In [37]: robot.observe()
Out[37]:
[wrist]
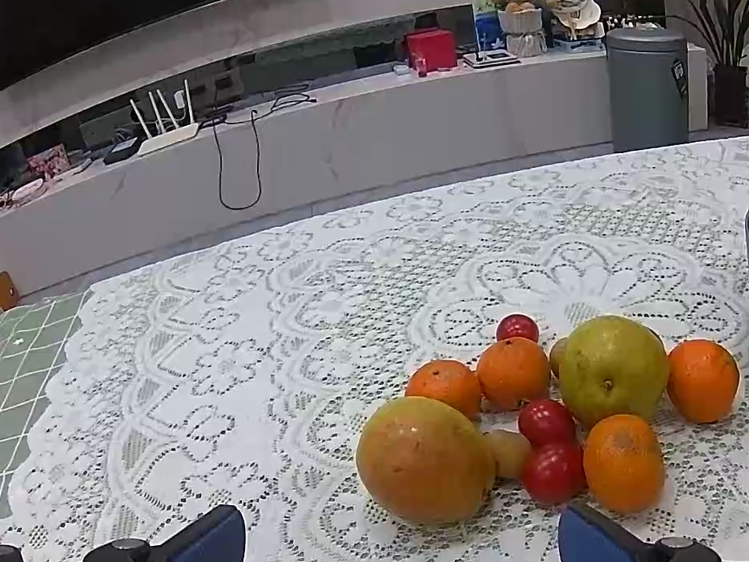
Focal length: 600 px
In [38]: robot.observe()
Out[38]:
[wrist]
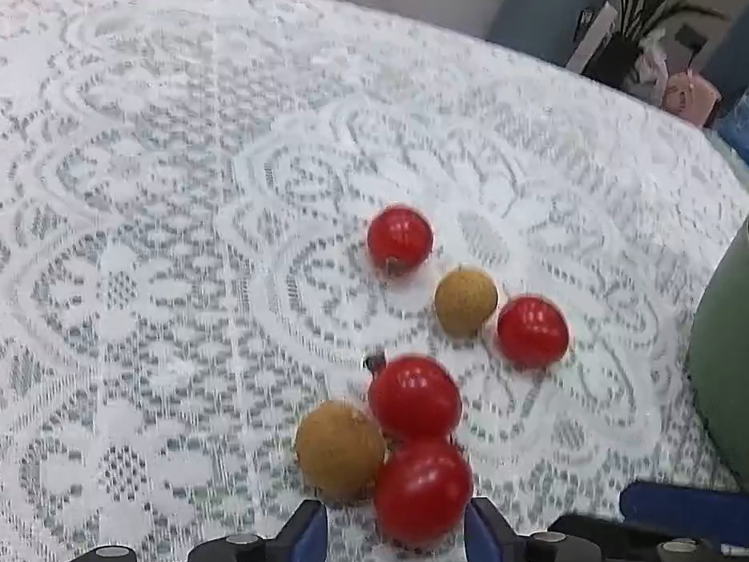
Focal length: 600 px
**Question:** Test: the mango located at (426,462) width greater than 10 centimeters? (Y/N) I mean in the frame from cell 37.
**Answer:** N

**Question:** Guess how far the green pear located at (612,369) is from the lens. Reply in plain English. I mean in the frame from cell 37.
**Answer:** The scene depth at the green pear located at (612,369) is 28.8 centimeters.

